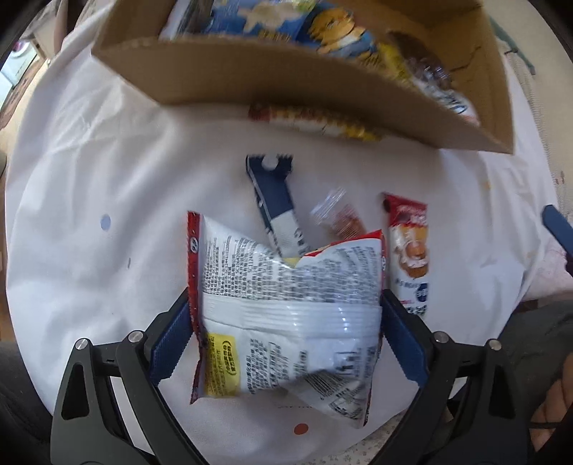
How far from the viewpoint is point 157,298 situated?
0.11 metres

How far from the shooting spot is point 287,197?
12.1 cm

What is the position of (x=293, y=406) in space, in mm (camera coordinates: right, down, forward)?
(3, 112, 106)

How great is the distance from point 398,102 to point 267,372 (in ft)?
0.48

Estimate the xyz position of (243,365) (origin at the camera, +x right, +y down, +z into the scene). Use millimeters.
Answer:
(-18, 56, 77)

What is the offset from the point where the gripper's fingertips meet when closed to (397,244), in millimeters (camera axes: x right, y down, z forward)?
(75, -25, 6)

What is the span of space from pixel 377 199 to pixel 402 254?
43 millimetres

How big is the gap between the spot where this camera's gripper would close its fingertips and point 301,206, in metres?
0.05

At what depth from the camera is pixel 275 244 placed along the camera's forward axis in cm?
11.8

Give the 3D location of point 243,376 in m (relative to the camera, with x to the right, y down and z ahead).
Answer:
(-0.019, 0.062, 0.076)

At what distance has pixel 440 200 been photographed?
16.3 cm

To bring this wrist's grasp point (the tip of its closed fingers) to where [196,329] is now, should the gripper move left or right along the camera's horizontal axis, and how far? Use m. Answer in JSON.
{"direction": "left", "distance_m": 0.043}

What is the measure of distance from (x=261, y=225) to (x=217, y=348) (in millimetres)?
73

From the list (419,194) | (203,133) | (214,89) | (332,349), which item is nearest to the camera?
(332,349)

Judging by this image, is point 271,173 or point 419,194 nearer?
point 271,173

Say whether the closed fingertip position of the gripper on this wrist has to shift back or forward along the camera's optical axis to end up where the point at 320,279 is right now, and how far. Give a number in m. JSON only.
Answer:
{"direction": "back", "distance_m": 0.047}

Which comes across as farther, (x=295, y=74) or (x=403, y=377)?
(x=403, y=377)

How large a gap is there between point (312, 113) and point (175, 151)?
0.302 ft

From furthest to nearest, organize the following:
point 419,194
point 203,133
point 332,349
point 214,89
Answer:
point 419,194 > point 203,133 > point 214,89 > point 332,349

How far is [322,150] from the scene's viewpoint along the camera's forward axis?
0.472ft

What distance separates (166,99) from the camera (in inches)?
4.57

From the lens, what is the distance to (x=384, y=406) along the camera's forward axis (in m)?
0.12

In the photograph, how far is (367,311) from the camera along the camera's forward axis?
8.2 centimetres

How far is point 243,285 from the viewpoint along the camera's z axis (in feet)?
0.28

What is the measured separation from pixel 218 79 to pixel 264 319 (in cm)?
11.8

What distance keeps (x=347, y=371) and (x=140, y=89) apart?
0.603ft

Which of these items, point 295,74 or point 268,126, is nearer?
point 295,74
